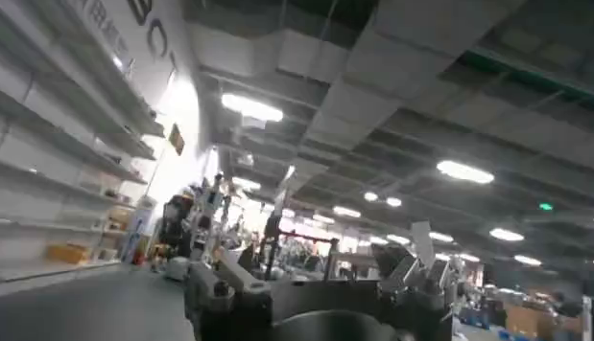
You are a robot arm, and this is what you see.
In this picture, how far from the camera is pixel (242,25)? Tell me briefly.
Pixel (242,25) is at a depth of 11.0ft.
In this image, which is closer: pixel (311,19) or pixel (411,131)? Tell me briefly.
Of pixel (311,19) and pixel (411,131), the shallower in depth is pixel (311,19).
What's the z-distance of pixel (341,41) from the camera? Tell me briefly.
Pixel (341,41) is at a depth of 10.1ft.
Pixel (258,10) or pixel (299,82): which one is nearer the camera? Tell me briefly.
Comparing pixel (258,10) and pixel (299,82), the smaller distance from the camera belongs to pixel (258,10).
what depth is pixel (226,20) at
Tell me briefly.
From where the picture was taken, pixel (226,20) is about 11.1ft away.
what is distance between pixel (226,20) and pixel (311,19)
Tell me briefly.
Straight-line distance, pixel (226,20) to pixel (311,19): 3.0ft.
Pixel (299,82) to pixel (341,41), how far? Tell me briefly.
As the crow flies, pixel (299,82) to pixel (341,41) is 3.3ft.
